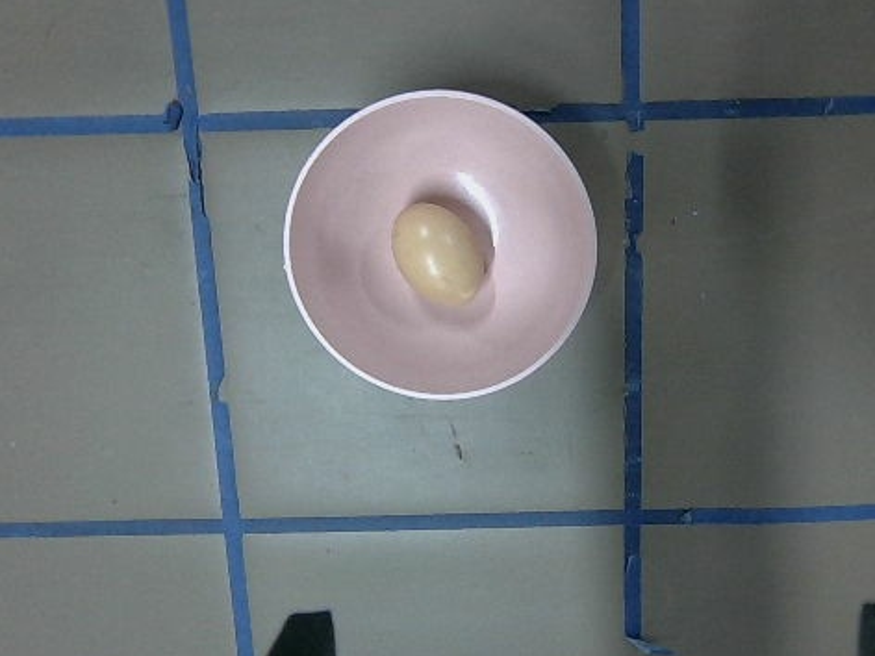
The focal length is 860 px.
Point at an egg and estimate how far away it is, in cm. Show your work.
Position in the image: (438, 256)
Opposite edges: (399, 215), (475, 291)
Size in pixels = sqrt((475 - 399)^2 + (291 - 215)^2) = 107 px
Physical size: about 5.6 cm
Depth = focal length * physical size / size in pixels = 860 * 5.6 / 107 = 45.0 cm
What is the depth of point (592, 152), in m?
0.467
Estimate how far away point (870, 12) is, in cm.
44.8
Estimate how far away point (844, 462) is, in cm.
50.5
